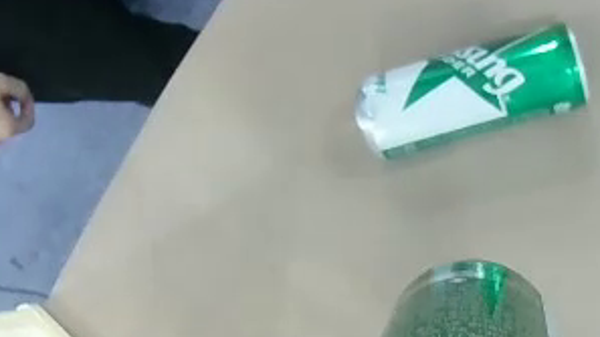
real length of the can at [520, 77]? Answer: It comes to about 13.3 centimetres.
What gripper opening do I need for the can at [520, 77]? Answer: Maybe 4.8 centimetres.
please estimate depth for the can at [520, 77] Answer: About 40.3 centimetres.
